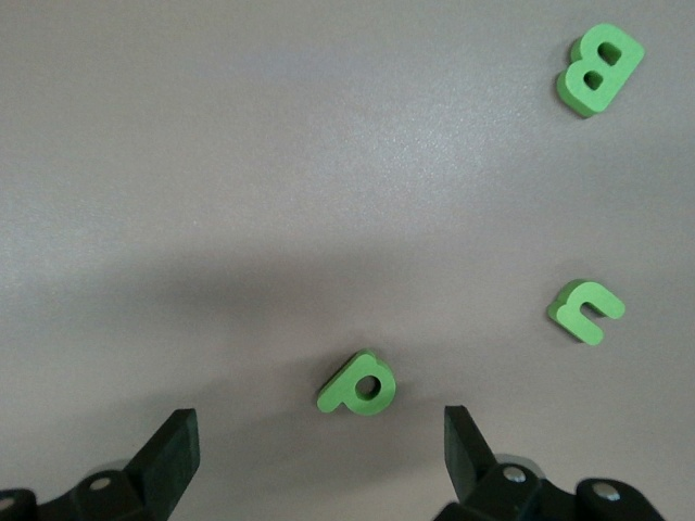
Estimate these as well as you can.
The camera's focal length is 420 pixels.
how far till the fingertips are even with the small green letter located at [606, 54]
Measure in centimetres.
Still 2.3 centimetres.

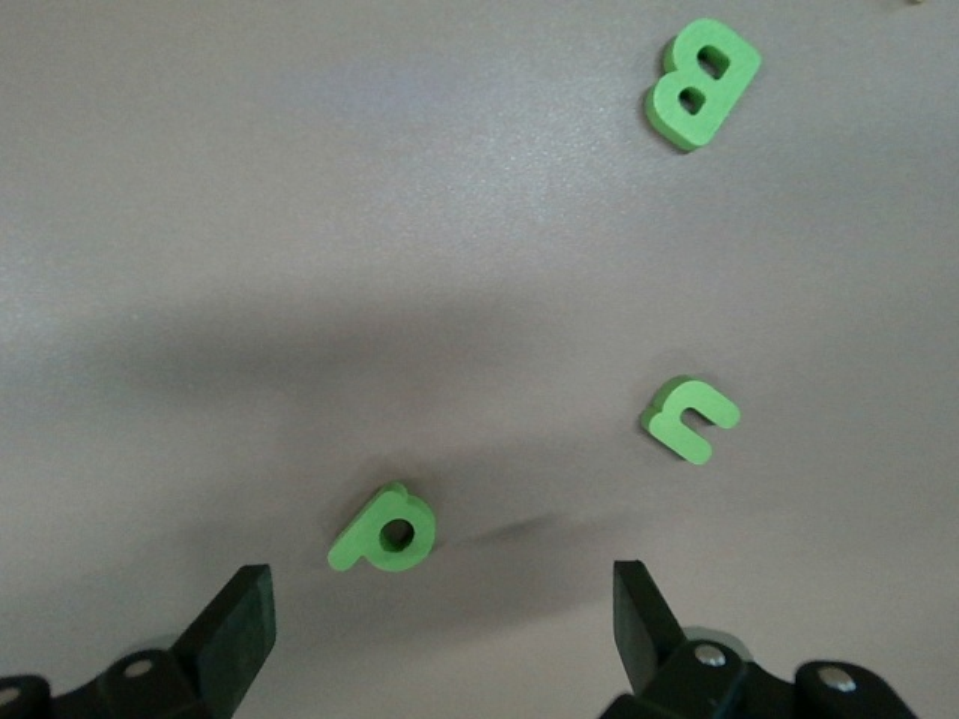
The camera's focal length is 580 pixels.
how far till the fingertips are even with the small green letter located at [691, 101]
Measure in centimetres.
Still 2.0 centimetres.

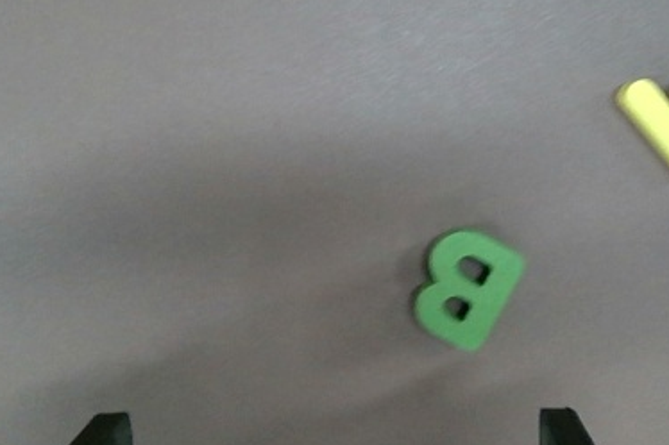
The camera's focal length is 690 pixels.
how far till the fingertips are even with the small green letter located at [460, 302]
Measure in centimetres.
Still 3.5 centimetres.

